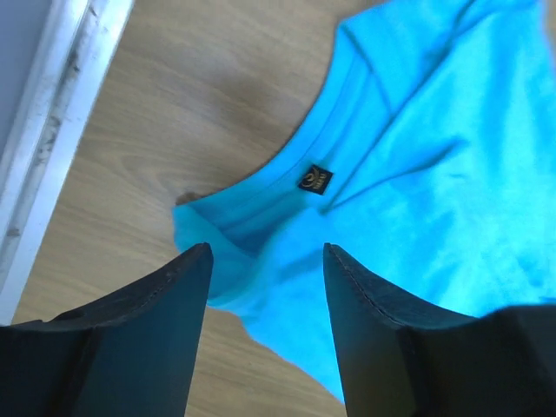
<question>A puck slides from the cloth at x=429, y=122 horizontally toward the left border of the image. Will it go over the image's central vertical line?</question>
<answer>yes</answer>
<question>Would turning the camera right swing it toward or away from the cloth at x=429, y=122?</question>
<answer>toward</answer>
